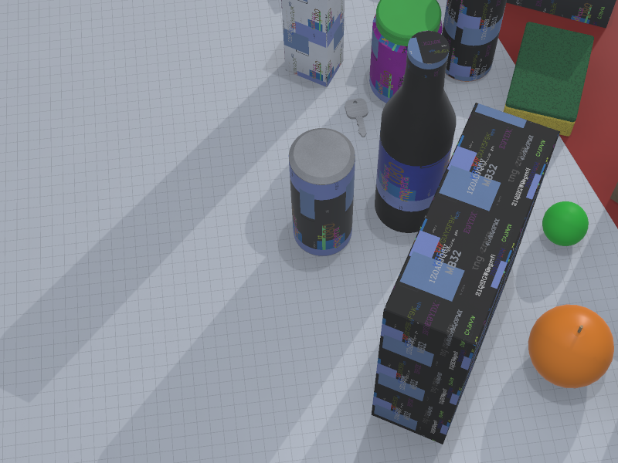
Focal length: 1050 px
Tell me how far it is between the ball near [565, 223] and the point at [470, 385].
Options: 164 millimeters | 100 millimeters
164 millimeters
Tell me how far it is between the point at [456, 451] and the jar near [395, 38].
Options: 717 millimeters | 358 millimeters | 179 millimeters | 89 millimeters
358 millimeters
Tell me how far it is between the bottle near [415, 136] and the point at [33, 230].
Options: 368 millimeters | 240 millimeters | 566 millimeters | 869 millimeters
368 millimeters
Tell me how far it is between the can near [322, 190] and the point at [442, 1].
Options: 710 millimeters | 340 millimeters
340 millimeters
Tell me how far it is between the point at [390, 79] and the point at [535, 362].
Options: 467 millimeters | 296 millimeters
296 millimeters
From this vantage point, how far off is the can near [322, 190]?
Options: 830 millimeters | 427 millimeters
830 millimeters
Range to the bottle near [415, 136]?
Options: 816 millimeters | 398 millimeters
816 millimeters
